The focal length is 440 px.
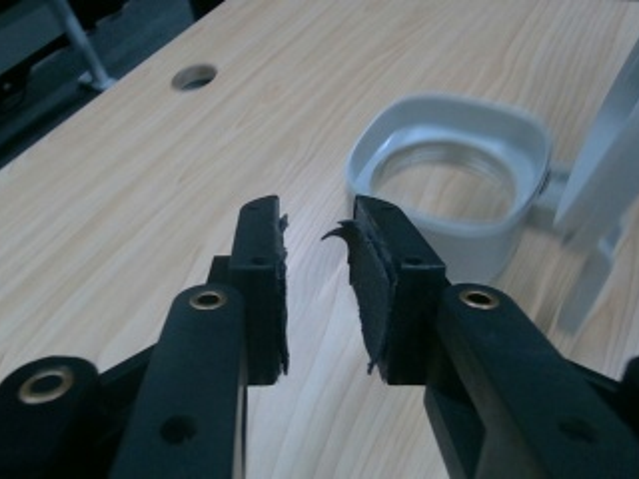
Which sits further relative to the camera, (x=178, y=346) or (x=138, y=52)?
(x=138, y=52)

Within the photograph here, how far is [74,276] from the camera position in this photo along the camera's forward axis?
0.304m

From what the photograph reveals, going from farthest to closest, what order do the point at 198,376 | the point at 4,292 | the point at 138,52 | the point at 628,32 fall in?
the point at 138,52 > the point at 628,32 > the point at 4,292 > the point at 198,376

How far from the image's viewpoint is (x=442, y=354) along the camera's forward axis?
80 millimetres

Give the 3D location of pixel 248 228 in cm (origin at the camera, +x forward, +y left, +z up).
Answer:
(9.7, 1.6, 0.3)

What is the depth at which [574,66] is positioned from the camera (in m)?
0.377

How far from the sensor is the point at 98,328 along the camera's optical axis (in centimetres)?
27.5

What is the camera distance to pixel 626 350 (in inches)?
9.15

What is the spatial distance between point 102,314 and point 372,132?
0.238 metres

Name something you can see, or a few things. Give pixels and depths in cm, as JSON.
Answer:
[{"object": "grey rounded-square container", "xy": [448, 200], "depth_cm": 30.5}]

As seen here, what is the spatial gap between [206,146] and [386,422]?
0.872ft

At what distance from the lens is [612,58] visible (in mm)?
377

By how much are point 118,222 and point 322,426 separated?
222 mm

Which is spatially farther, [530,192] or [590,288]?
[530,192]

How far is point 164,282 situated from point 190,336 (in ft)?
0.795

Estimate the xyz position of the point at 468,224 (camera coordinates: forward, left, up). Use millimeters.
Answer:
(290, -96, 10)

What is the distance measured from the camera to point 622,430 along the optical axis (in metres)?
0.053

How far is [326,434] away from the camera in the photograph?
8.73 inches
